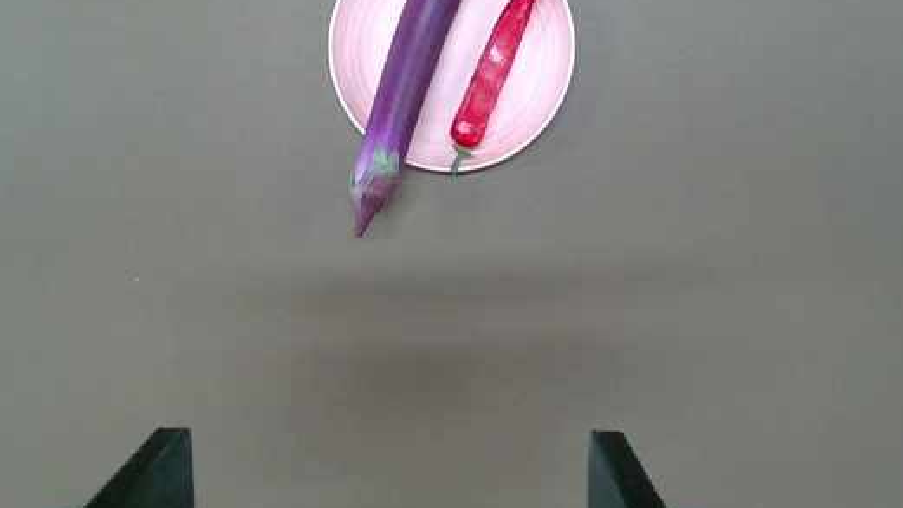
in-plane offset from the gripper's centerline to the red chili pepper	6 cm right, then 14 cm up
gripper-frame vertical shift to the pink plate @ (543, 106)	10 cm up
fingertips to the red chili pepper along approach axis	37 cm
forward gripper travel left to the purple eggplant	36 cm
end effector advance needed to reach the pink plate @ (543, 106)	38 cm
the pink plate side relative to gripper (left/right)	Right
